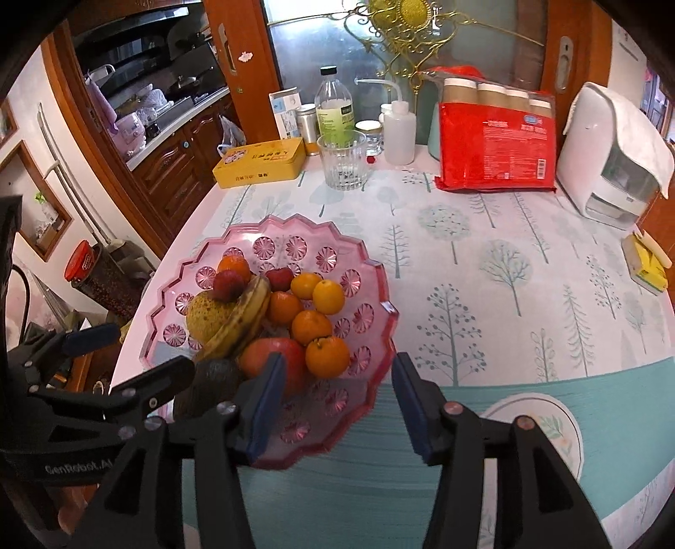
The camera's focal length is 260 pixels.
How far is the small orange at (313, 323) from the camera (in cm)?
26.0
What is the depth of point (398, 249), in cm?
34.6
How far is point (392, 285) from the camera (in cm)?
31.7
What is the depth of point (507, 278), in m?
0.302
